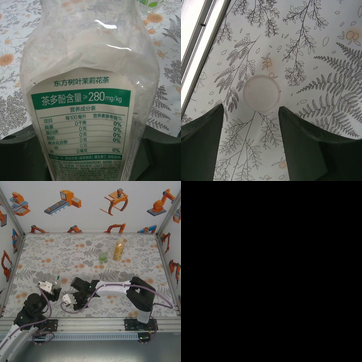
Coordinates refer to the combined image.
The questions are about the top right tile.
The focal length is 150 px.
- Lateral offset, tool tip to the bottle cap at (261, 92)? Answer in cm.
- Right 1.2 cm
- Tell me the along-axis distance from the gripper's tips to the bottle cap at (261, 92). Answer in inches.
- 1.0 in
